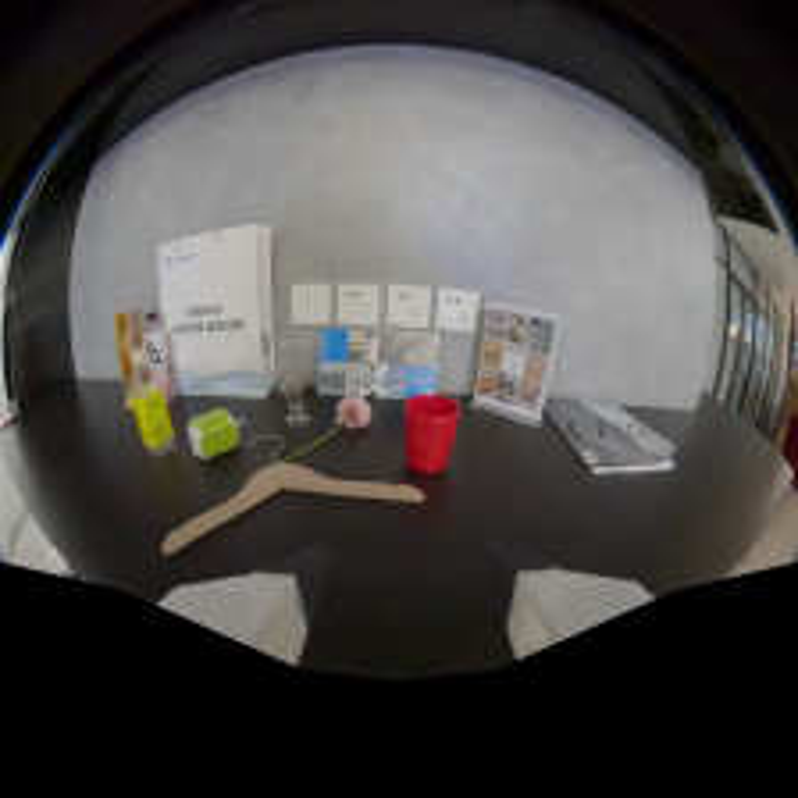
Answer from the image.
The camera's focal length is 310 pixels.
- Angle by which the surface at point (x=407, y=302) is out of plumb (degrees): 1
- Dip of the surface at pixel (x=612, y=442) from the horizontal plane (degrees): 1
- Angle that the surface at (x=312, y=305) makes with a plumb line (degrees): 1
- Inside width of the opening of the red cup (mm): 60
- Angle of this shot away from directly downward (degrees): 67
